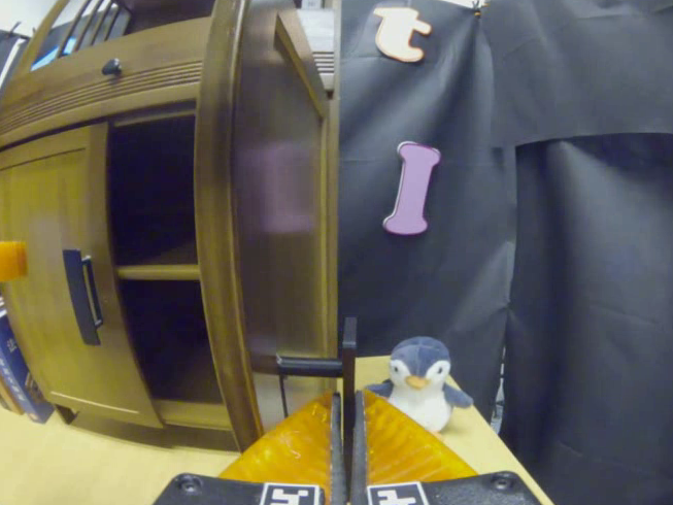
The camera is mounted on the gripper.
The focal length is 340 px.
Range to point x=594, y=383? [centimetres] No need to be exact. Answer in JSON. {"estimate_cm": 48}
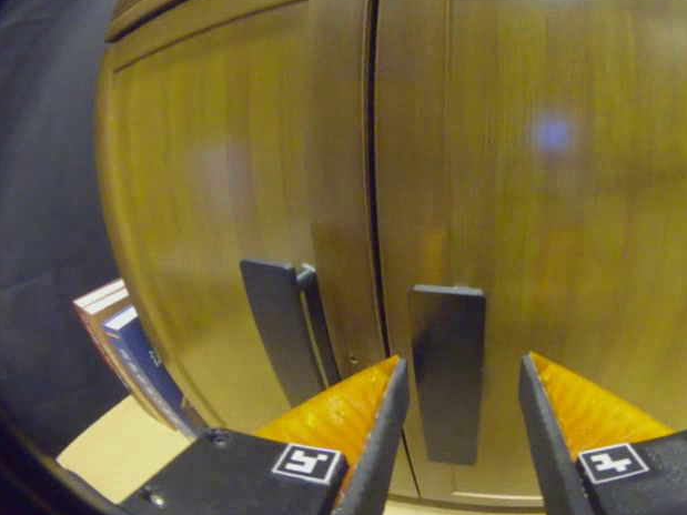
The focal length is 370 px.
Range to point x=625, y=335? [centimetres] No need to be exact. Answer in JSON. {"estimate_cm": 12}
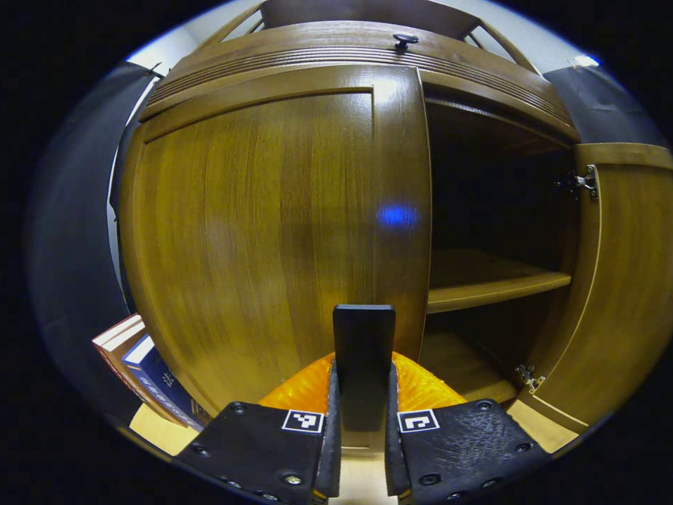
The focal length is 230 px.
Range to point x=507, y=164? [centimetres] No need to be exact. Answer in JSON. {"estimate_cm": 28}
